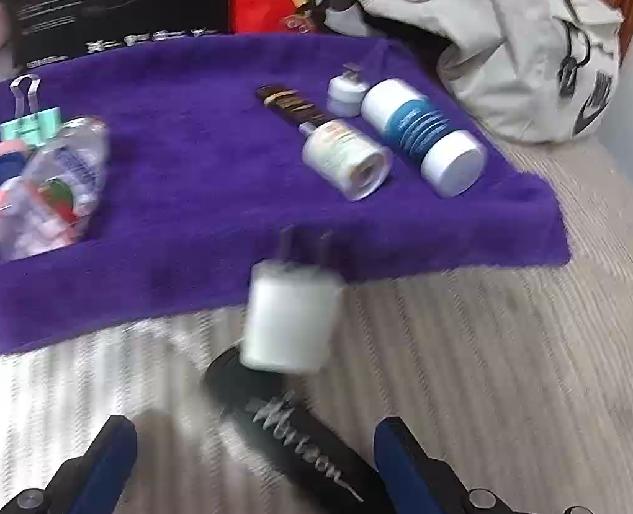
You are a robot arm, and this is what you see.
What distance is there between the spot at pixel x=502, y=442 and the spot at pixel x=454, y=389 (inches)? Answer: I'd say 1.2 inches.
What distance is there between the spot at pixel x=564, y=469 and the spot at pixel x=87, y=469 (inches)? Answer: I'd say 7.1 inches.
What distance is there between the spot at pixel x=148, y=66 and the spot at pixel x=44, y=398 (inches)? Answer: I'd say 9.2 inches.
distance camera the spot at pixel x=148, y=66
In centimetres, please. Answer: It's 23.5 centimetres away.
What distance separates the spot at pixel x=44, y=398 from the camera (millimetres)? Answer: Roughly 105 millimetres from the viewpoint.
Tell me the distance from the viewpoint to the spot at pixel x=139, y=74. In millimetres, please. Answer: Its depth is about 235 millimetres.
